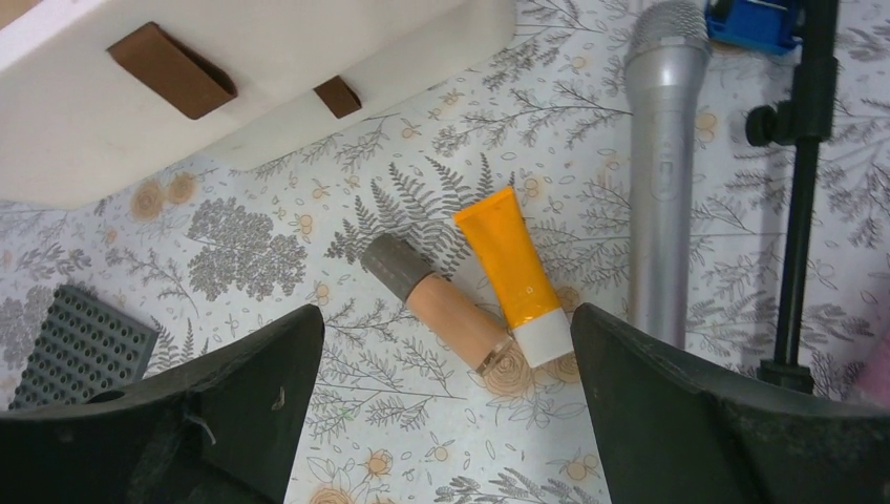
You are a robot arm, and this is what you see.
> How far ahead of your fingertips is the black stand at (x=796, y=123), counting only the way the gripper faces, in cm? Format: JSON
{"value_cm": 11.7}
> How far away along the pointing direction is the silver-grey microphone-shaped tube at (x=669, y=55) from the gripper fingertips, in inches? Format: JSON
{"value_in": 6.8}
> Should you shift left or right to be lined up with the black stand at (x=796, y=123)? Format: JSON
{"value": "right"}
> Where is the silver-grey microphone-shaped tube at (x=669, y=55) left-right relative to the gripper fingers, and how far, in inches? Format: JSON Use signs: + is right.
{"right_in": 5.0}
